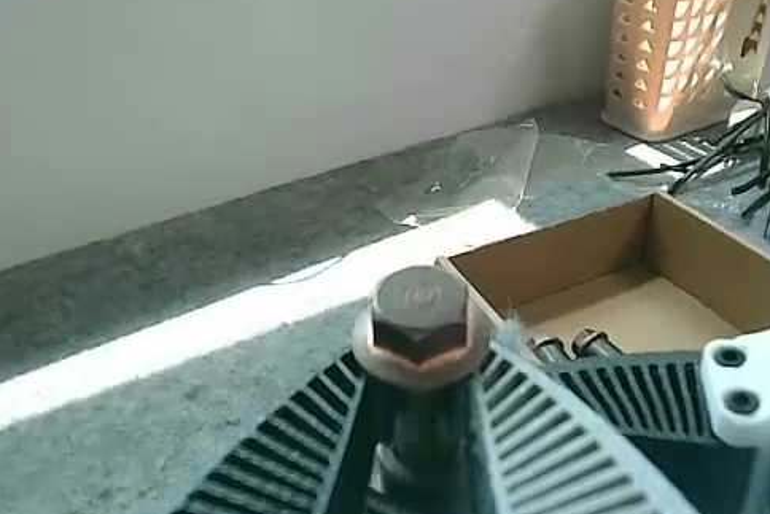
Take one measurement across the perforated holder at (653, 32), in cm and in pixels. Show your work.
Real size ≈ 8.7 cm
Edges: (613, 28), (722, 41)
Size in pixels = √((722 - 613)² + (41 - 28)²) = 110 px
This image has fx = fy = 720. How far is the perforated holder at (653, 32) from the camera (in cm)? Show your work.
Distance = focal length × real size / size in pixels = 720 × 8.7 / 110 = 56.9 cm
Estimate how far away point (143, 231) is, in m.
0.53
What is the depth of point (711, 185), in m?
0.54
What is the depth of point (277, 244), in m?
0.51
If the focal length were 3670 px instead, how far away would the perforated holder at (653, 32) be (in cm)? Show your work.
Distance = focal length × real size / size in pixels = 3670 × 8.7 / 110 = 290.3 cm
